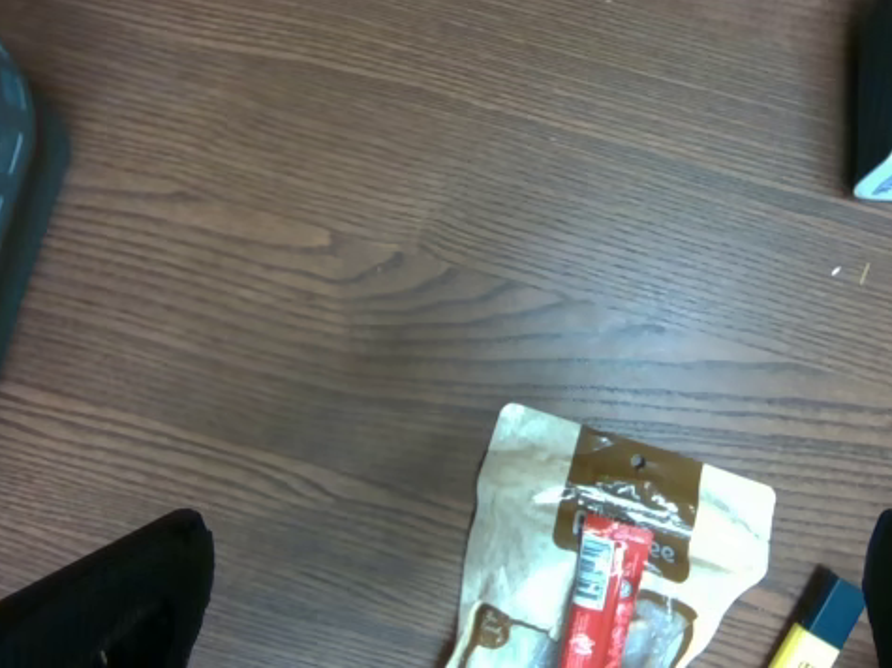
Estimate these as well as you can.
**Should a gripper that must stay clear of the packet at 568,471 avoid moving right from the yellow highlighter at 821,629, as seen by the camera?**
no

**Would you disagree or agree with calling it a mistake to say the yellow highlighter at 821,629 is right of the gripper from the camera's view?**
disagree

